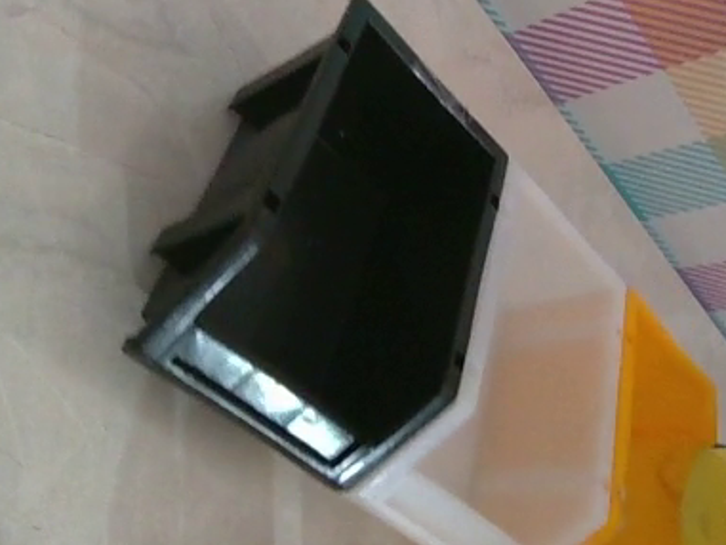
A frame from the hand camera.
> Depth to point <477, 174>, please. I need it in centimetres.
38.3 centimetres
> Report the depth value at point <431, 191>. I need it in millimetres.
401 millimetres
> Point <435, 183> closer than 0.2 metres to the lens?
no
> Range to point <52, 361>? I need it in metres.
0.280 metres
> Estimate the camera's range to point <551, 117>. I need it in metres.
0.628 metres
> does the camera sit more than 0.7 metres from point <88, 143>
no
